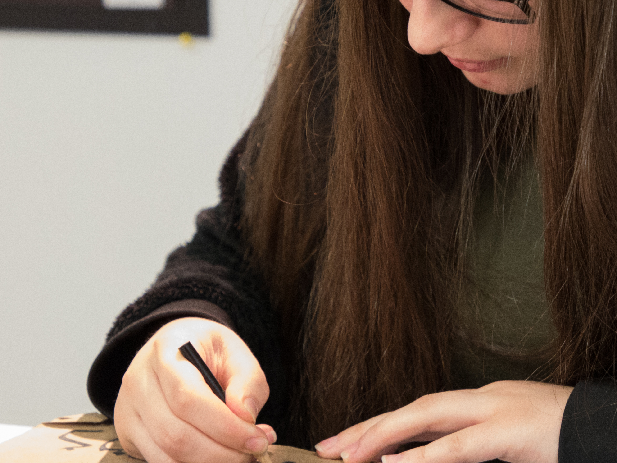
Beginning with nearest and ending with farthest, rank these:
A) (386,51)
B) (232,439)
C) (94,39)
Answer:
1. (232,439)
2. (386,51)
3. (94,39)

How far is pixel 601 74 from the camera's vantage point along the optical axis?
2.84ft

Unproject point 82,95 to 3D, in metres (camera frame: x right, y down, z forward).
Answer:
(-0.39, -0.24, 2.38)

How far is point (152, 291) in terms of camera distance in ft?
3.73

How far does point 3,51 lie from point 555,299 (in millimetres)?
1644

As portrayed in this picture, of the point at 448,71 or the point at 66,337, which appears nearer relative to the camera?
the point at 448,71

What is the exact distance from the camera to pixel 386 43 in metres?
1.07

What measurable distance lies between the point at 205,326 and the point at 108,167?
1.38 metres

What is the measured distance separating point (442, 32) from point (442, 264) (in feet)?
0.84

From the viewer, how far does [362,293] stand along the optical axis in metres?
1.09

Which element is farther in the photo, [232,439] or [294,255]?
[294,255]

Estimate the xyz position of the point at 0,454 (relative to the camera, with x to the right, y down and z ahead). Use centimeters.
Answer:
(-21, 15, 96)

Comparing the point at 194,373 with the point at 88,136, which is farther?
the point at 88,136

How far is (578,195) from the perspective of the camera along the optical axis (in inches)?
35.9

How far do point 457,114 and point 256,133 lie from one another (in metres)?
0.21

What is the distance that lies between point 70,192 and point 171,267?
4.15 feet

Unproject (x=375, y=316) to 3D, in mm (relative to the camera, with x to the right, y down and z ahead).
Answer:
(54, 67, 1081)

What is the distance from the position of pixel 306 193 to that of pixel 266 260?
0.08 meters

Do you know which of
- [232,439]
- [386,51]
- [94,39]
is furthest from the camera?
[94,39]

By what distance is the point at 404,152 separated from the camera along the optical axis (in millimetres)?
1081

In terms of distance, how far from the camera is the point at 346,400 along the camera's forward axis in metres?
1.12

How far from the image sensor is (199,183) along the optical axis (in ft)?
7.71

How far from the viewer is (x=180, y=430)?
35.5 inches
